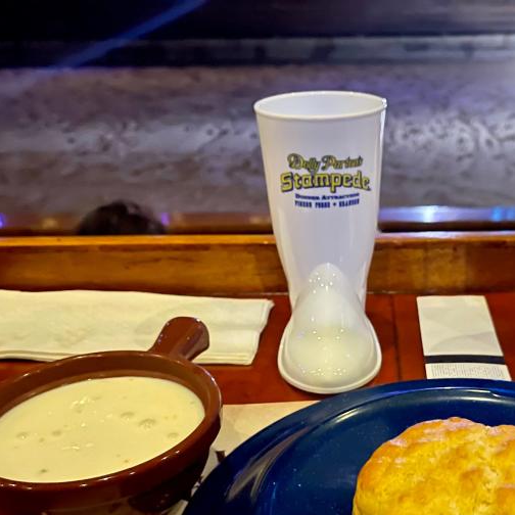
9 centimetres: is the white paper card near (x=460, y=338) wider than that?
no
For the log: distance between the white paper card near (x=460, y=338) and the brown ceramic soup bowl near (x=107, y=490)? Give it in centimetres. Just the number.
23.8
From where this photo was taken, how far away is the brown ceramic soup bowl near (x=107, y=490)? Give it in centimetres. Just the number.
31.6
